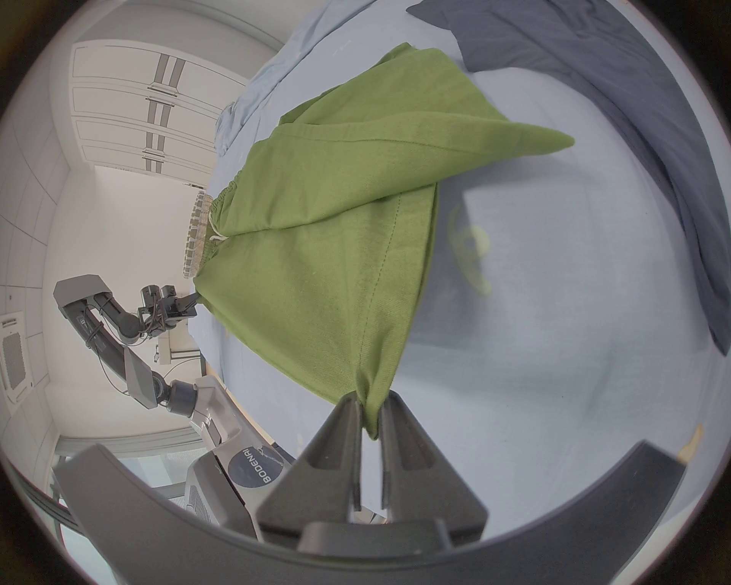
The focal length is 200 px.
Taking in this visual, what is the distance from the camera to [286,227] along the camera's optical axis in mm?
188

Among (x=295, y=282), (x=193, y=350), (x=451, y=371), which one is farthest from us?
(x=193, y=350)

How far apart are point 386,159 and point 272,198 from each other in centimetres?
15.4

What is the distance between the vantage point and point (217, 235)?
0.37 m

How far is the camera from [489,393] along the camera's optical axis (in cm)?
8.9

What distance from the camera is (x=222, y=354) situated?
369 millimetres

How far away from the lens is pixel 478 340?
96 millimetres

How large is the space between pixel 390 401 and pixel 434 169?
109 mm

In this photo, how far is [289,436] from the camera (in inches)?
7.79

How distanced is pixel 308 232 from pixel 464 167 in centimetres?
13.2

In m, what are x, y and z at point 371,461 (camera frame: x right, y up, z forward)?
(0.006, -0.139, 0.131)

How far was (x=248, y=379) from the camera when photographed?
0.890 ft

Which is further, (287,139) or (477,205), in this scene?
(287,139)

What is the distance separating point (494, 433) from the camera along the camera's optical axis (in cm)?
8.3

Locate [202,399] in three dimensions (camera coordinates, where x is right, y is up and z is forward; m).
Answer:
(-0.378, -0.249, 0.341)

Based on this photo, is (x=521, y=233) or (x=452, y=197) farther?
(x=452, y=197)

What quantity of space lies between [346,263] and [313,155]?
0.11 metres

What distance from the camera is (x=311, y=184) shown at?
6.01 inches

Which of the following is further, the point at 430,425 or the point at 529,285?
the point at 430,425

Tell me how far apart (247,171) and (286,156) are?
84mm

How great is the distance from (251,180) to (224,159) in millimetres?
845

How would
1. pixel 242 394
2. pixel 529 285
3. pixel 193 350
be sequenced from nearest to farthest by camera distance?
pixel 529 285 → pixel 242 394 → pixel 193 350

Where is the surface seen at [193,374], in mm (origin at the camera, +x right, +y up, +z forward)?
(-2814, -1338, 2448)
